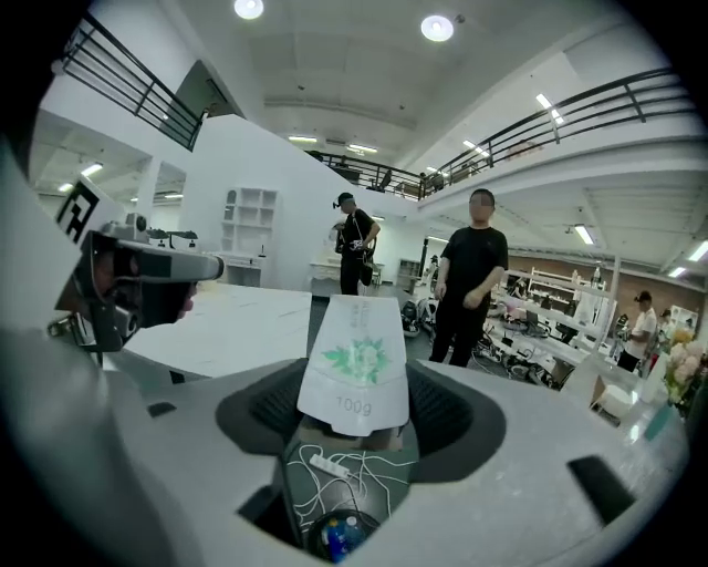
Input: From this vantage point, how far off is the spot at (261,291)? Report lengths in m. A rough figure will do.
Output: 0.9 meters
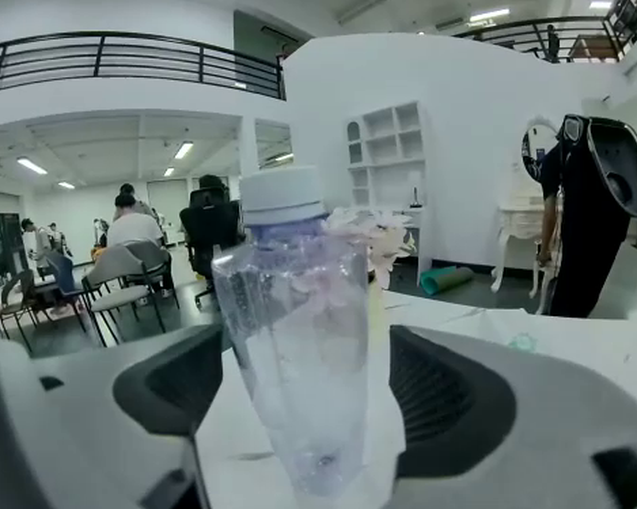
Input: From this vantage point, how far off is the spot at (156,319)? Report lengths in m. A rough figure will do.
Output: 1.7 meters
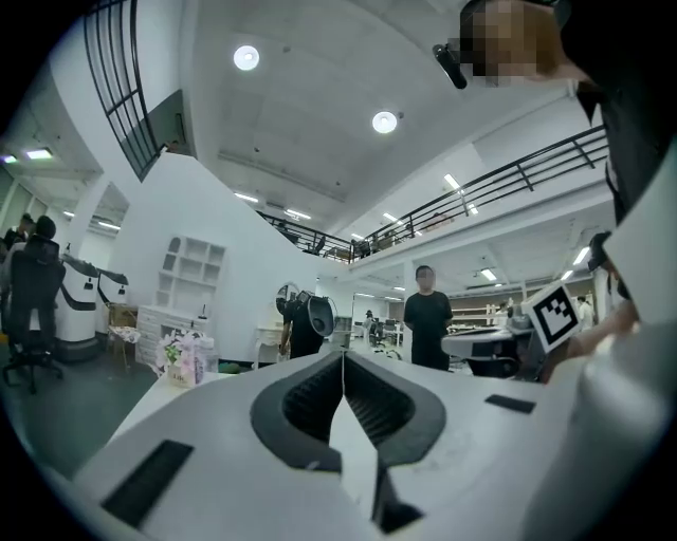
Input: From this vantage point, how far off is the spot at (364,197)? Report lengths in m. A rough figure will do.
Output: 5.6 meters
